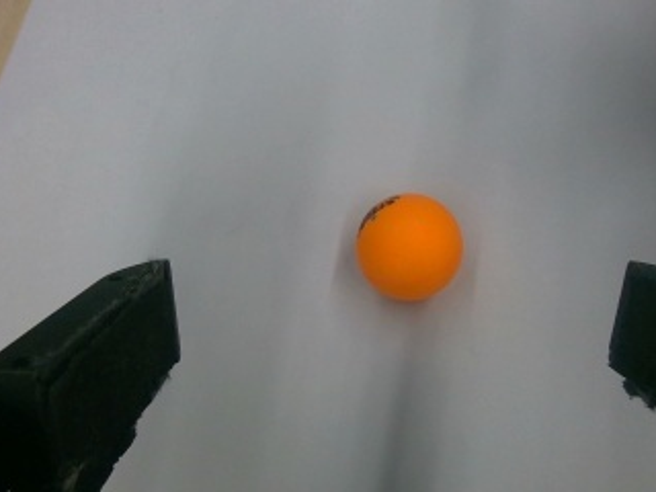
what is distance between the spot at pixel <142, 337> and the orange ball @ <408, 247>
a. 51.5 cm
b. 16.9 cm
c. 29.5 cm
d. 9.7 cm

d

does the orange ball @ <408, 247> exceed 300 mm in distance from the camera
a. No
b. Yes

a

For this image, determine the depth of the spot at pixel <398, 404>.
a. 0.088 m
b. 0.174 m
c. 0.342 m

b

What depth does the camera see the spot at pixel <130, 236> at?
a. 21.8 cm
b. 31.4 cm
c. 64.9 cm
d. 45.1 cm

a

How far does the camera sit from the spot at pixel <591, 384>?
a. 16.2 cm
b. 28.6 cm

a

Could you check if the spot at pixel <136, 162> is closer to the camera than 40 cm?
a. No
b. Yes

b

